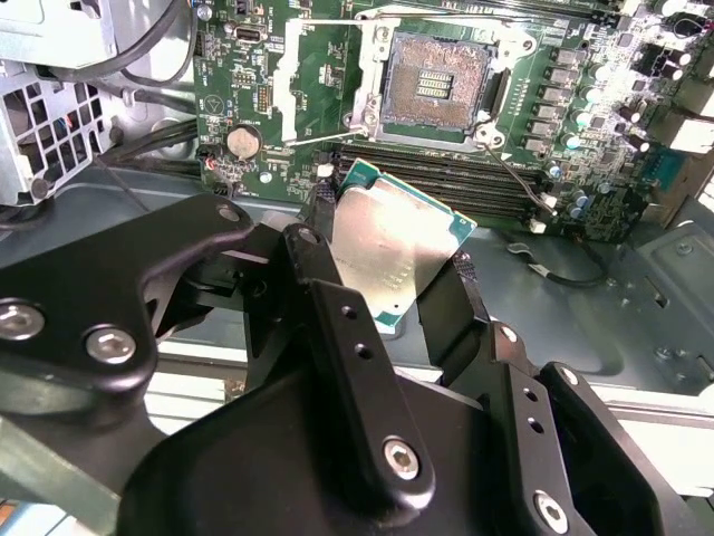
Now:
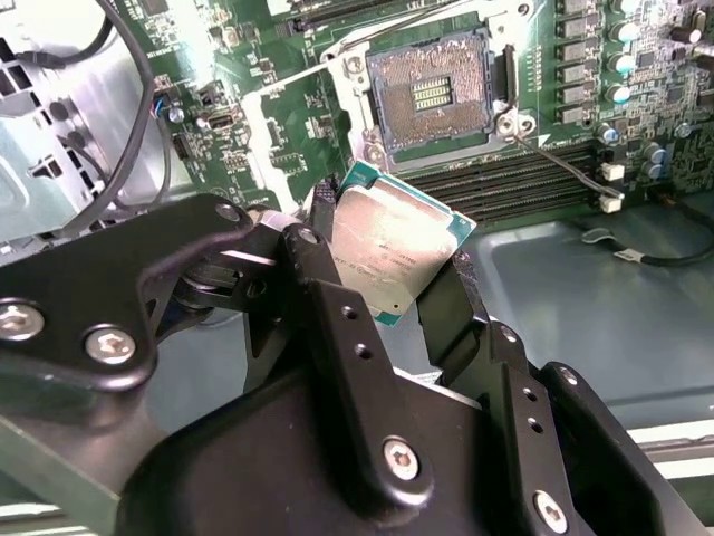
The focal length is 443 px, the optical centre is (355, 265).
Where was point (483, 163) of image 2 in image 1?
[453, 159]
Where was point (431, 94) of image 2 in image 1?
[433, 85]
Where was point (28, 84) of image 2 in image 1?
out of view
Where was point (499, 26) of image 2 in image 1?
[505, 50]
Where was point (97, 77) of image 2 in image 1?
out of view
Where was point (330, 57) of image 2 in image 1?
[364, 18]
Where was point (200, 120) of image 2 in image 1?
[228, 25]
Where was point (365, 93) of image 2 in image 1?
[382, 62]
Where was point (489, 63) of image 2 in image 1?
[487, 77]
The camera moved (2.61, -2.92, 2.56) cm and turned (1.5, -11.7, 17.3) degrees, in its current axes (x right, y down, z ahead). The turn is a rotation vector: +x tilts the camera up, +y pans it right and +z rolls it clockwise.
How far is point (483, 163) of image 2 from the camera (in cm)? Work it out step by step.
Same point in image 1: (453, 159)
Lens distortion: small
Corrected for the turn = (453, 159) rotated by (-1.5, 11.7, -17.3) degrees = (514, 125)
Disparity in y = 125 − 163 = -38 px
Pixels from centre = 125 − 265 = -140 px
Depth = (focal length × move down − pixels from centre × move ahead) / disparity = (443 × (-2.92) − (-140) × 2.56) / (-38) = (-1293.56 − (-358.4)) / (-38) = -935.16 / (-38) = 24.6 cm
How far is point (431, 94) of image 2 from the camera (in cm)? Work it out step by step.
Same point in image 1: (433, 85)
Lens distortion: small
Corrected for the turn = (433, 85) rotated by (-1.5, 11.7, -17.3) degrees = (469, 61)
Disparity in x = 469 − 431 = 38 px
Pixels from centre = 469 − 355 = 114 px
Depth = (focal length × move right − pixels from centre × move ahead) / disparity = (443 × 2.61 − 114 × 2.56) / 38 = (1156.23 − 291.84) / 38 = 864.39 / 38 = 22.7 cm
